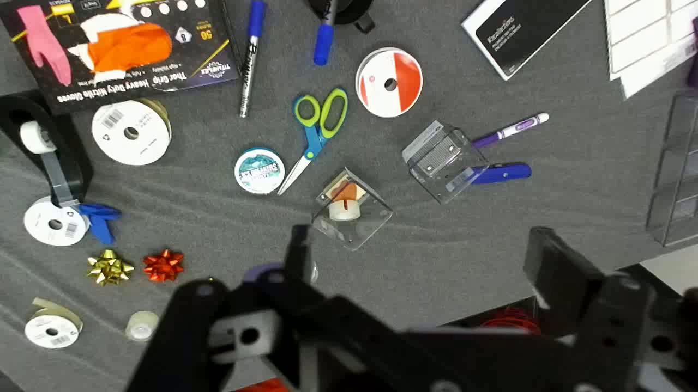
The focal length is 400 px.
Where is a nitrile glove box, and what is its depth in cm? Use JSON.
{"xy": [112, 50], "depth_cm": 47.7}
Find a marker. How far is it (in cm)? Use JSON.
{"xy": [534, 121], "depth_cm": 71.8}
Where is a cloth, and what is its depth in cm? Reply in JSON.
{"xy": [432, 273], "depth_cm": 86.5}
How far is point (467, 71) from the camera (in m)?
0.651
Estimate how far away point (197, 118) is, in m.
0.599
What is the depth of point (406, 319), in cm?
92.4
